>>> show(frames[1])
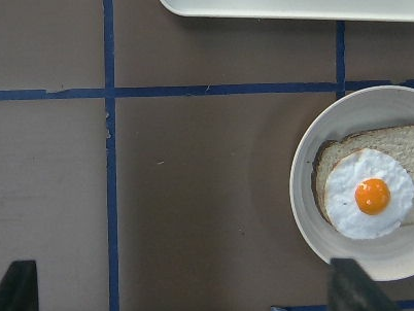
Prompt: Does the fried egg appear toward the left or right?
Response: Right

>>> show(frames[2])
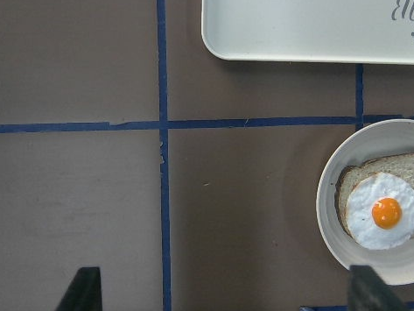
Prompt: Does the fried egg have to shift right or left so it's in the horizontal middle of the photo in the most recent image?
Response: Left

